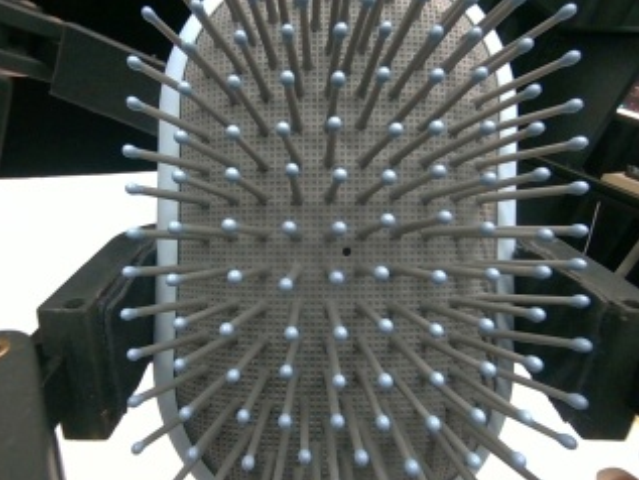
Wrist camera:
I need the actual distance from point (25, 265) to point (67, 259), not the on-screen one.
[A] 3.9 cm
[B] 2.8 cm
[C] 7.8 cm
[D] 5.5 cm
B
What is the distance between the camera and point (174, 158)?
[A] 7.7 cm
[B] 13.6 cm
[C] 24.2 cm
A
What's the camera's distance to point (254, 327)?
[A] 3.4 cm
[B] 5.2 cm
[C] 12.6 cm
[D] 8.1 cm
D
How far does the camera sit from point (25, 265)?
[A] 14.2 cm
[B] 29.6 cm
[C] 20.5 cm
B
camera distance: point (347, 386) less than point (43, 208)?
[A] No
[B] Yes
B
how far away is point (476, 428) from the camera in this shot
[A] 4.7 cm
[B] 3.0 cm
[C] 7.5 cm
C
Camera distance of point (67, 259)?
[A] 57.4 cm
[B] 104.5 cm
[C] 31.5 cm
C
